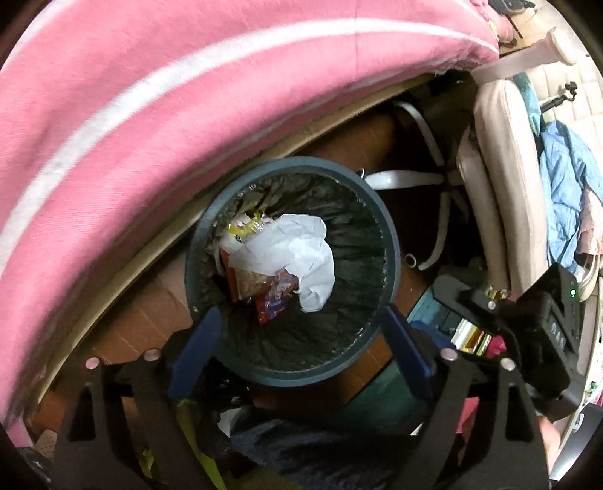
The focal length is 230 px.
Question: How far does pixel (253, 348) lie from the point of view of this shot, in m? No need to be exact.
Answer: That's 0.27 m.

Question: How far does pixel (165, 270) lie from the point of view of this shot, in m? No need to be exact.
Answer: That's 0.45 m.

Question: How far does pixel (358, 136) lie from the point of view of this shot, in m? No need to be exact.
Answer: That's 0.65 m.

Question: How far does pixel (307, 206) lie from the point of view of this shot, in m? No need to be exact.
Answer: That's 0.37 m.

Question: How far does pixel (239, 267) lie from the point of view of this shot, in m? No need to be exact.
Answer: That's 0.42 m.

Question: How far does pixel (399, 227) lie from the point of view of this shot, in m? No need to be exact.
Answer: That's 0.72 m.

